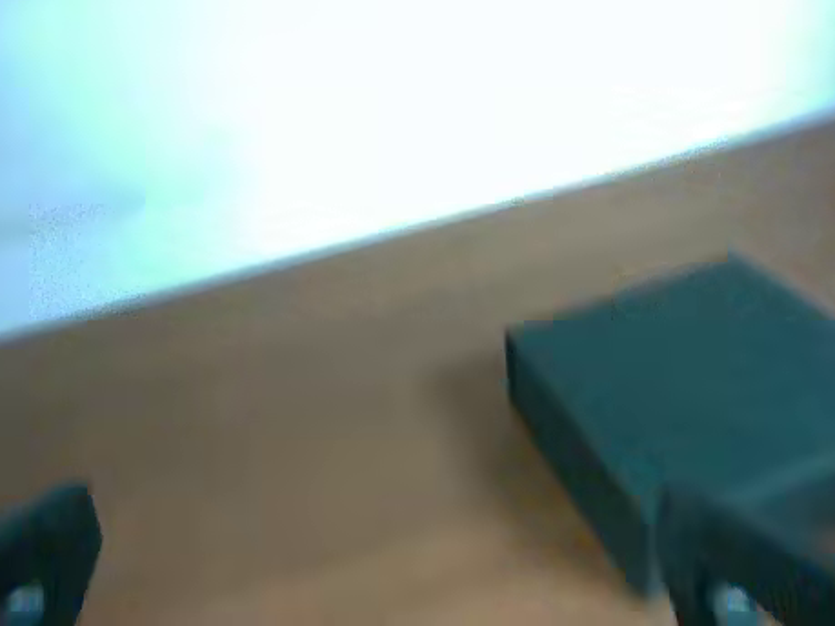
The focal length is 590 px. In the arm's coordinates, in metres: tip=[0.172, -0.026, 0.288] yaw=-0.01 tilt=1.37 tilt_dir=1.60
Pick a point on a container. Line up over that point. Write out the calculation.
Container: at (724, 381)
Where the gripper would land: below the picture
Error right in the picture: about 0.186 m
Error up in the picture: about 0.209 m
Picture right, in the arm's axes = (cos(yaw), sin(yaw)) = (cos(-0.01), sin(-0.01)) = (1.000, -0.010)
Picture up, in the arm's axes = (-sin(yaw), cos(yaw)) = (0.010, 1.000)
Move = error right * picture right + error up * picture up = 0.186 * (1.000, -0.010) + 0.209 * (0.010, 1.000) = (0.188, 0.207) m
Goal = tip + move = (0.172, -0.026) + (0.188, 0.207) = (0.360, 0.181) m
Distance to move = sqrt(0.188^2 + 0.207^2) = 0.280 m
Lined up before the move (within 0.02 m)? 0.280 >= 0.02, so no
